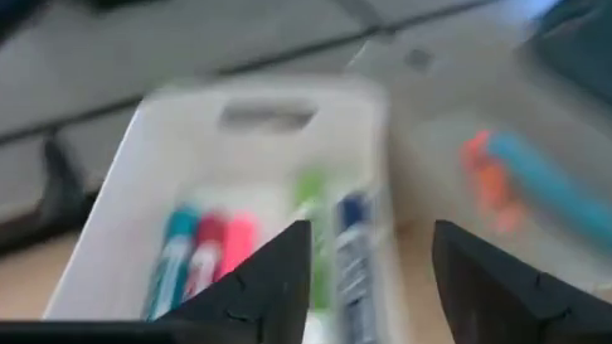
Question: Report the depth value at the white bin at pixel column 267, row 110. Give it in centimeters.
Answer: 27.8

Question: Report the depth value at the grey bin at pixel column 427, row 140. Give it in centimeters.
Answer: 31.2

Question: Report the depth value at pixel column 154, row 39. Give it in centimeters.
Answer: 214.7

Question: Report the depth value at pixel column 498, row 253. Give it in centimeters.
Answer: 8.1

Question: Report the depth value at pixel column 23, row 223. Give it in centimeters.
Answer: 27.1

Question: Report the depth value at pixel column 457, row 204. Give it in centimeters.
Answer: 26.9

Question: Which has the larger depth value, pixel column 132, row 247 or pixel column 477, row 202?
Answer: pixel column 477, row 202

